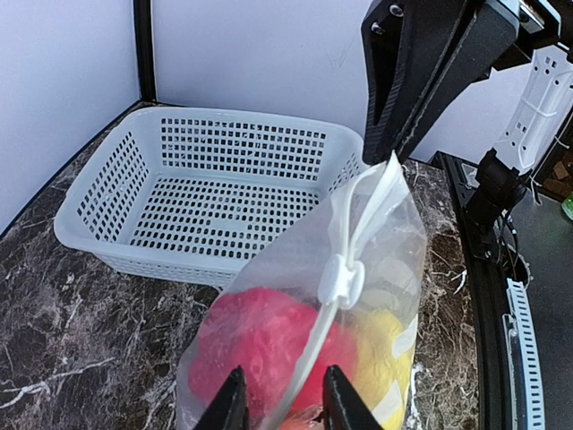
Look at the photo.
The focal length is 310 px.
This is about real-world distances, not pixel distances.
The point at [440, 32] and the point at [478, 118] are 26 in apart.
The point at [324, 179] and the point at [216, 219] are 7 in apart.
The point at [94, 109] and the point at [130, 227] are 13 in apart.
Relative to the camera, the point at [94, 109] sits at a depth of 21 in.
As for the point at [216, 219] and the point at [478, 118], the farther away is the point at [478, 118].
